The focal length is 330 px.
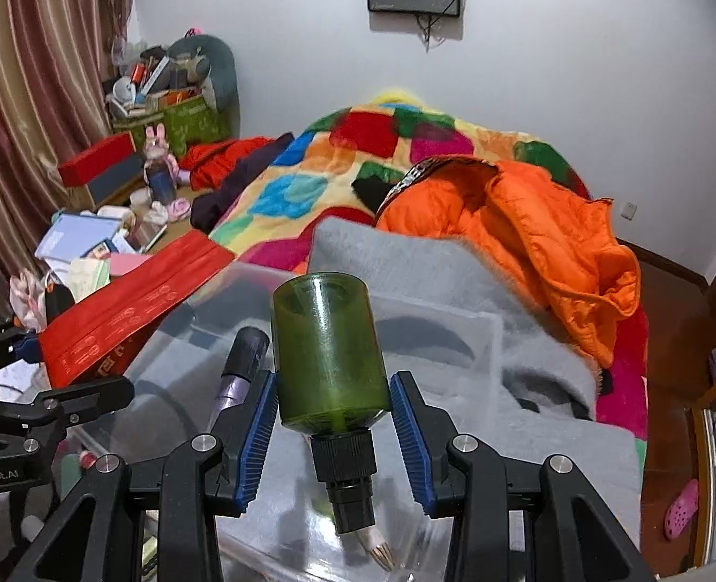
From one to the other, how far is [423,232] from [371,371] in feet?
1.02

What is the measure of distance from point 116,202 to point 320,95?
1.10m

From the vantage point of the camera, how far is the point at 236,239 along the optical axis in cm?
51.7

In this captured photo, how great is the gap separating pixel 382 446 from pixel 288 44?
1762 mm

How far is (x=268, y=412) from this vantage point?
0.10m

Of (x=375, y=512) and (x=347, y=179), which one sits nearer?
(x=375, y=512)

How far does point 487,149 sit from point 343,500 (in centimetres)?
77.0

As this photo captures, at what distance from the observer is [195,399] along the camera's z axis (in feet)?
0.71

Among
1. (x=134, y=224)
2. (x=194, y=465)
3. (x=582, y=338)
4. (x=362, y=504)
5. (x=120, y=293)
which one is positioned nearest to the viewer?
(x=194, y=465)

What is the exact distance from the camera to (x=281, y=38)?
4.173 ft

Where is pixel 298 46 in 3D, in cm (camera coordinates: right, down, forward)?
(-26.4, -121.6, 129.7)

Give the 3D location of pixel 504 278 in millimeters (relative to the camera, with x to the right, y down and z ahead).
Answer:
(164, -15, 345)

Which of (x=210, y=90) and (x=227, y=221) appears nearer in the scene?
(x=227, y=221)

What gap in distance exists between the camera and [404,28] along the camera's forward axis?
113.0cm

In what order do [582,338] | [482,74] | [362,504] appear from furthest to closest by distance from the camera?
1. [482,74]
2. [582,338]
3. [362,504]

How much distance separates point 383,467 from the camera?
0.18m

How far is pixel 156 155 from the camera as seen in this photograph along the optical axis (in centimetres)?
91.5

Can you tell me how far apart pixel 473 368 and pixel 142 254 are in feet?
2.79

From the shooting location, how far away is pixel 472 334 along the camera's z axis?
0.19 meters

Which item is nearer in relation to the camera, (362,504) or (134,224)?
(362,504)

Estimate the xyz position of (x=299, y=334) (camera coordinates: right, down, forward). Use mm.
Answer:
(-20, 15, 113)

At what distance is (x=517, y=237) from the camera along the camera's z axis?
344mm

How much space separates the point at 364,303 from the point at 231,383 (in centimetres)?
12.5
